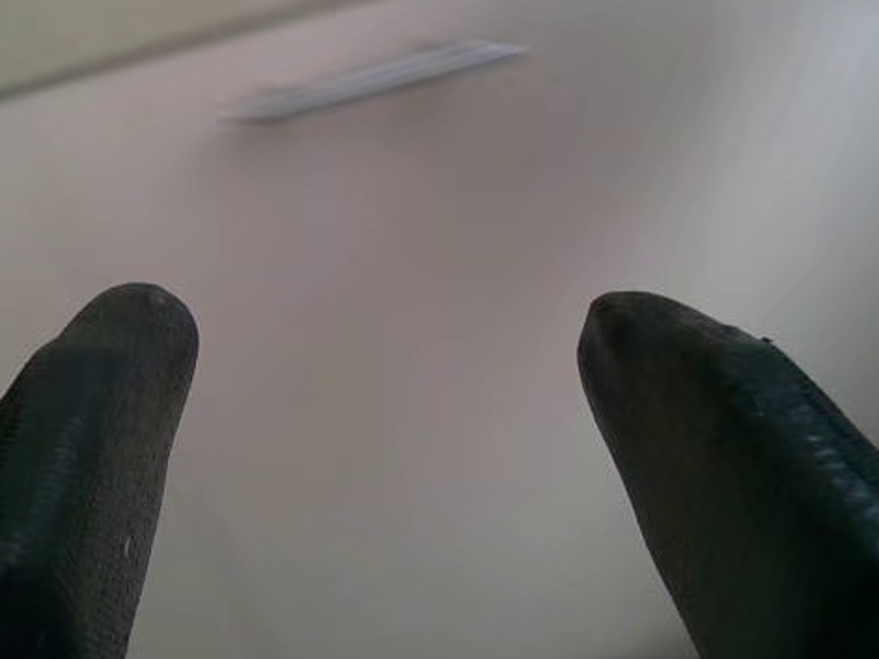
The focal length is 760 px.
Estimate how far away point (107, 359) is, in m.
0.077
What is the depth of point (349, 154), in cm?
43.3
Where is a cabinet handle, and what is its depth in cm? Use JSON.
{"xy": [318, 96], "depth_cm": 41.6}
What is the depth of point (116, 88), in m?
0.391
